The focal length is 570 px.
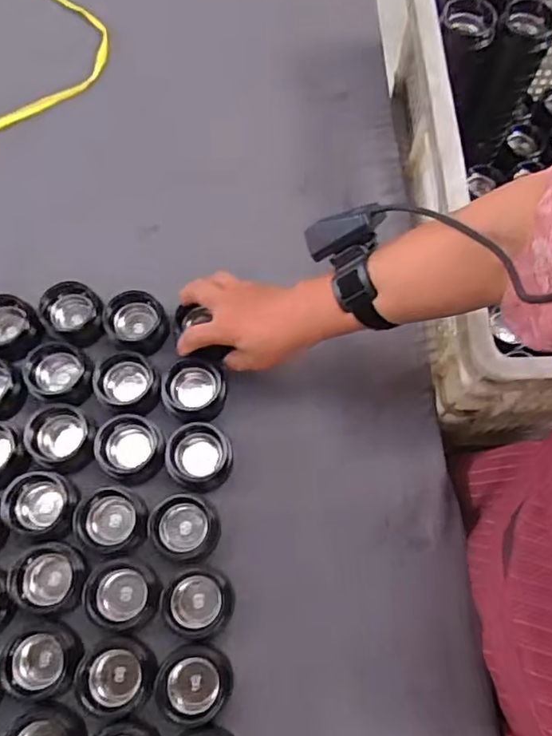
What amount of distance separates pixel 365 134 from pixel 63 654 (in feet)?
2.294

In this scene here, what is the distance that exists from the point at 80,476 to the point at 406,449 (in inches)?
13.37

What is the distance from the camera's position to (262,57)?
44.95 inches

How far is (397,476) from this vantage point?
23.28 inches

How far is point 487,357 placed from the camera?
517 mm

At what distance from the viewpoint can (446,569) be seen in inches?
22.13

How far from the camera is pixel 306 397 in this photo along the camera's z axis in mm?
634

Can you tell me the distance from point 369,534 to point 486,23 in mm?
596

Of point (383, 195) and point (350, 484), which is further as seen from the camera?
point (383, 195)

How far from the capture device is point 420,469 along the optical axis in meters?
0.589

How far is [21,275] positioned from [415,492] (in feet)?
2.128

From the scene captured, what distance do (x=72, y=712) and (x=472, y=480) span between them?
0.440 m

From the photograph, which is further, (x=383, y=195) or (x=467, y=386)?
(x=383, y=195)

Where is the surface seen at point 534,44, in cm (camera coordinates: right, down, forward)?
(30.2, -36.7, 67.7)

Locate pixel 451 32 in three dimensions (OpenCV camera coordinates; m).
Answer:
(0.204, -0.377, 0.676)

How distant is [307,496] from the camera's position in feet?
1.936

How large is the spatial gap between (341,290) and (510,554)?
0.255 m

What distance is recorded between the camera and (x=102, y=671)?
1.671ft

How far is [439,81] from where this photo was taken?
2.142 feet

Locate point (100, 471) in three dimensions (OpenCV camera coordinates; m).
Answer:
(-0.179, 0.113, 0.593)
